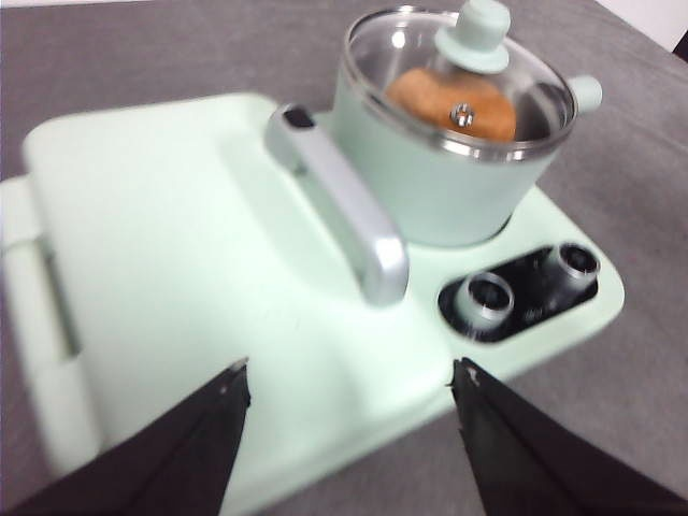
nearest to cam (the orange-brown potato seen at (x=450, y=104)|point (x=329, y=328)): Point (x=329, y=328)
camera range to point (x=268, y=403): 22 cm
point (x=153, y=160) depth: 30 cm
point (x=440, y=333) distance from lens: 26 cm
